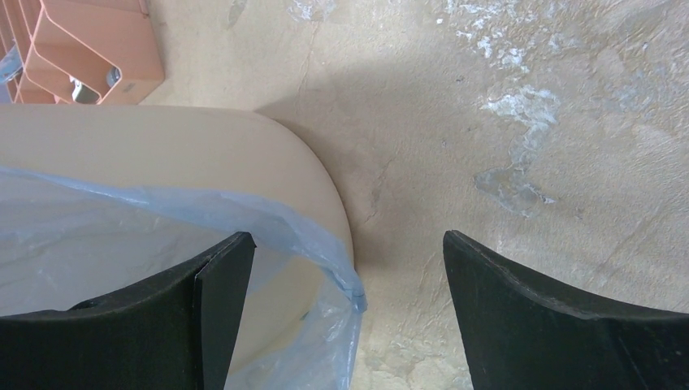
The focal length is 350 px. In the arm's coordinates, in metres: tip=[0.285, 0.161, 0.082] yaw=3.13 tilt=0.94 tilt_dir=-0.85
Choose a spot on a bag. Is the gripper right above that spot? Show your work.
Bag: pixel (72, 221)
Where the gripper would land: (433, 204)
Gap right in the image ≈ -0.044 m
Gap up in the image ≈ 0.017 m (measured parallel to the ground, though from here the point appears below the landing spot)
Image right, in the arm's axes = (cos(yaw), sin(yaw)) = (cos(3.13), sin(3.13)) = (-1.000, 0.012)
Image up, in the arm's axes = (-sin(yaw), cos(yaw)) = (-0.012, -1.000)
Move = gap right × image right + gap up × image up = -0.044 × (-1.000, 0.012) + 0.017 × (-0.012, -1.000) = (0.044, -0.018) m
Target = tip + move = (0.285, 0.161) + (0.044, -0.018) = (0.329, 0.143) m
Length of the move = √(0.044² + (-0.018)²) = 0.048 m
Lined up (within 0.02 m)? 0.048 ≥ 0.02, so no
